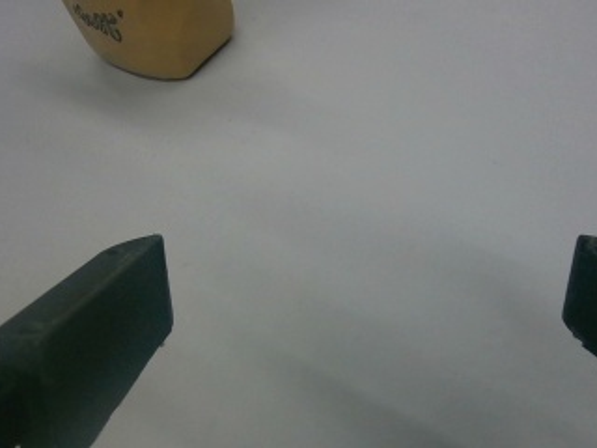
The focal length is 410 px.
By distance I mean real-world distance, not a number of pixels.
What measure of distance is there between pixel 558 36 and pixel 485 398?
19.3 cm

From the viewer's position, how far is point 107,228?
172mm

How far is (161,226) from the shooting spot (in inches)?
6.66

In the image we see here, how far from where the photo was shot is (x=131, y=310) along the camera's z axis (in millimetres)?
78

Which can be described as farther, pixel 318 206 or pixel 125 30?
pixel 125 30

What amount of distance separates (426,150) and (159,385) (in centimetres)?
13.7

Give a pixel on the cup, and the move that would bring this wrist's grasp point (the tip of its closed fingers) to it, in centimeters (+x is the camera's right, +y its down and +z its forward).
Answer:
(157, 38), offset (-8.4, -9.5, 8.6)

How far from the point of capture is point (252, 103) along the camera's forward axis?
8.02 inches

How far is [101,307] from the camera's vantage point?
2.74 inches

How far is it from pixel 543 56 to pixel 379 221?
131 millimetres

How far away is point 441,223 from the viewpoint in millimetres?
152

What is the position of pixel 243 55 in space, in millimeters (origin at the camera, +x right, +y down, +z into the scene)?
(-30, -94, 227)

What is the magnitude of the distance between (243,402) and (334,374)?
30mm

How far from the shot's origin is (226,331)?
0.462 ft

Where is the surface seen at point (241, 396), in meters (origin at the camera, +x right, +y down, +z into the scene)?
(-0.018, 0.054, 0.128)

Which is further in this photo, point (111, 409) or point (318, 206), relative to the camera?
point (318, 206)

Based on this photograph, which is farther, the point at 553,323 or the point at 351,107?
the point at 351,107

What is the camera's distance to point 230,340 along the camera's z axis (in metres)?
0.139
